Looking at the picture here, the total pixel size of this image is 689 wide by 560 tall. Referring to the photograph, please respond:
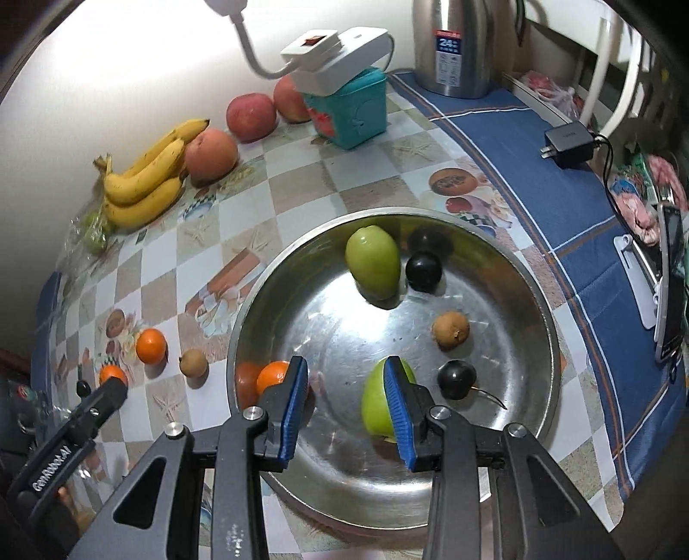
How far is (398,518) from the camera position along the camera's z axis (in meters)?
0.12

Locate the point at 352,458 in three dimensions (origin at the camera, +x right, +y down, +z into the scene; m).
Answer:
(0.006, 0.118, 0.166)

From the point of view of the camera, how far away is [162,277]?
25.8 centimetres

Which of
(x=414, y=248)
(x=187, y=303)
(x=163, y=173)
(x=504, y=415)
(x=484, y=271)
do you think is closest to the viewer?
(x=504, y=415)

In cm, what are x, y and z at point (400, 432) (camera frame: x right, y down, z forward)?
(1.9, 4.5, 7.8)

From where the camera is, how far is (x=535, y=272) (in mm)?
186

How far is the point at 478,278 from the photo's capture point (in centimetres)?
18.7

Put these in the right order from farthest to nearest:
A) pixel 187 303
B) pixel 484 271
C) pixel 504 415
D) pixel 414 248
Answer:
pixel 187 303
pixel 414 248
pixel 484 271
pixel 504 415

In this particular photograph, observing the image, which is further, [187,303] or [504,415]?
[187,303]

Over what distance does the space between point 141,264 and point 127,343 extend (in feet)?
0.35

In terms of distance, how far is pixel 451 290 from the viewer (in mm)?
197

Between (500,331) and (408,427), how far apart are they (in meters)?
0.14

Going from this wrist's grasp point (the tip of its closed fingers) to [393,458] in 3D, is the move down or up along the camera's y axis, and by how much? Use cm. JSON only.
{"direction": "down", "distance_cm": 8.0}

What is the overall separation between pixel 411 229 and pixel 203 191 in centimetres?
27.3

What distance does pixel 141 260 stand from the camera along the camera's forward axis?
0.28 metres

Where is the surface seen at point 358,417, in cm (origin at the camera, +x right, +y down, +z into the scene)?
(1.1, 8.8, 17.7)

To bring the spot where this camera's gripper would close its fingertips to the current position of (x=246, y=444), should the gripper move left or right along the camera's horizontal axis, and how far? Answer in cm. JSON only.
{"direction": "left", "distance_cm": 2.8}

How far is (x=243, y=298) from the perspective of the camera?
0.23 m

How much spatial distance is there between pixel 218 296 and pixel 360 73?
267mm

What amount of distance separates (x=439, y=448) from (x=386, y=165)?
26.5 cm

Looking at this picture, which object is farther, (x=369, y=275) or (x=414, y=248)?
(x=414, y=248)

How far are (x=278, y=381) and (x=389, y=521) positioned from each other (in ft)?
0.40

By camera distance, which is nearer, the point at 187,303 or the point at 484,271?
the point at 484,271

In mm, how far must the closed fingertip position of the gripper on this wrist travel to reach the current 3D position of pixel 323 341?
74

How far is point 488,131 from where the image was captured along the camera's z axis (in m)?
0.26

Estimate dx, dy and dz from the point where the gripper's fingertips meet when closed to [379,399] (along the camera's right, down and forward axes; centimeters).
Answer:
(2.0, 2.4, 1.8)

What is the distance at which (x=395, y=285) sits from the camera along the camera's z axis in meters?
0.19
